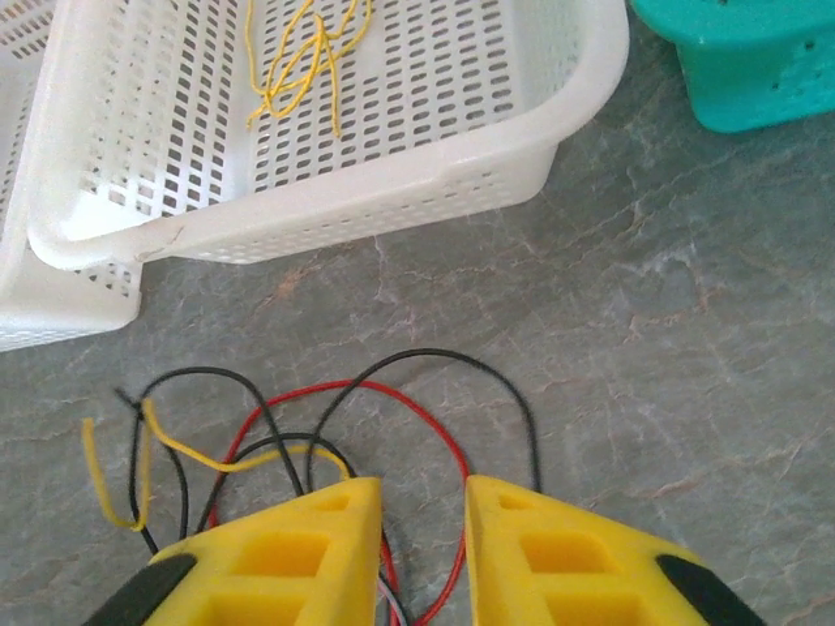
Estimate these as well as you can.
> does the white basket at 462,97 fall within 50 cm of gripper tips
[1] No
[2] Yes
2
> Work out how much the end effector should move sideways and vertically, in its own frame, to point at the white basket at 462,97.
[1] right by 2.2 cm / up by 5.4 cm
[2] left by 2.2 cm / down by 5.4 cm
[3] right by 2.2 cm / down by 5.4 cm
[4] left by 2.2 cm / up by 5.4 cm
1
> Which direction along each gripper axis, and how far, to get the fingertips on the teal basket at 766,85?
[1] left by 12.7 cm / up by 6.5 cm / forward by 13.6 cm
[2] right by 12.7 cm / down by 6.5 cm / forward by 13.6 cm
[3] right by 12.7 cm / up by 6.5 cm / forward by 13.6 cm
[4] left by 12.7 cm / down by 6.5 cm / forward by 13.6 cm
3
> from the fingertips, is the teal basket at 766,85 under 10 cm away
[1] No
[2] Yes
1
